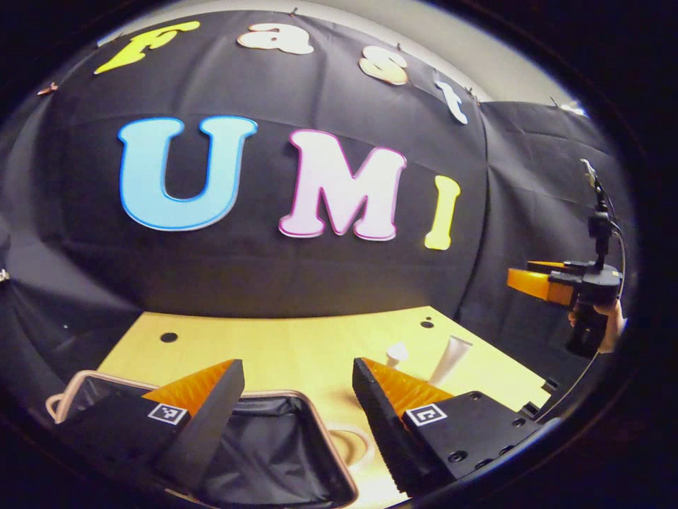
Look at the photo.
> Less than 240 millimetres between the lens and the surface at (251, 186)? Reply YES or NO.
NO
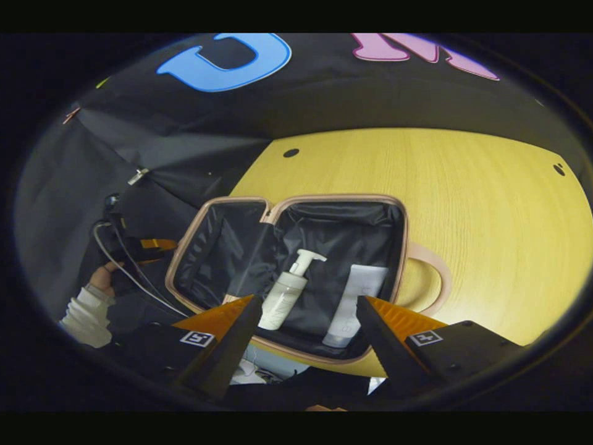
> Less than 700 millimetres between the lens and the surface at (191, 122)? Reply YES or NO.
YES
